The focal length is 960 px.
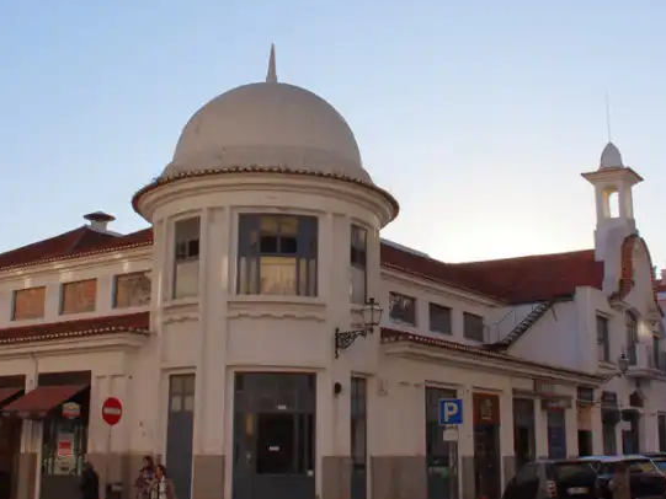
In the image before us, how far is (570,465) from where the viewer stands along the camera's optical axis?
22.2 m

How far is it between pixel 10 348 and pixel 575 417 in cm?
2060

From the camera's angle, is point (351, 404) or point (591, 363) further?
point (591, 363)

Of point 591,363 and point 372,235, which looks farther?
point 591,363

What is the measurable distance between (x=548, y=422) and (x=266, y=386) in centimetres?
1484

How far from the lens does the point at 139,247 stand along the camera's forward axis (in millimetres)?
29464

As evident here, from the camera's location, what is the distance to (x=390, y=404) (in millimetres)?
25470

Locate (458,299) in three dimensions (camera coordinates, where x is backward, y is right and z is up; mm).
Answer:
(-36165, 4732, -1874)

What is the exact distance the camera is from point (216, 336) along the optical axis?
23.1 metres

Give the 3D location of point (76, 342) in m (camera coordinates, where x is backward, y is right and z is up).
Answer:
(-25.54, -6.72, -2.43)

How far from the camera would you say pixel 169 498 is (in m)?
18.6

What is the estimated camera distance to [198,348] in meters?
23.2

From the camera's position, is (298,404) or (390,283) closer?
(298,404)

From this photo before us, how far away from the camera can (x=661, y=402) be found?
46.3 metres

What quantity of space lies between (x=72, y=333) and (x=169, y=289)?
3245 millimetres

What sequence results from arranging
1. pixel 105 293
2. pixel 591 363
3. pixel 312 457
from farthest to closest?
pixel 591 363 → pixel 105 293 → pixel 312 457

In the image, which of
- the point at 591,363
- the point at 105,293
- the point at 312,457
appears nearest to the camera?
the point at 312,457

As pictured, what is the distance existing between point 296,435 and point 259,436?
0.87 metres

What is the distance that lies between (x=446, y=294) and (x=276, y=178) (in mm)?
13141

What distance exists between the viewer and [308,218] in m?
24.1

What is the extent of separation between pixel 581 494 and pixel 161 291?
37.2 ft

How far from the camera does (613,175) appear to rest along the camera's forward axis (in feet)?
149

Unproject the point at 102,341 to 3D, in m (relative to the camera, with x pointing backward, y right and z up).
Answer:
(-24.84, -5.88, -2.34)
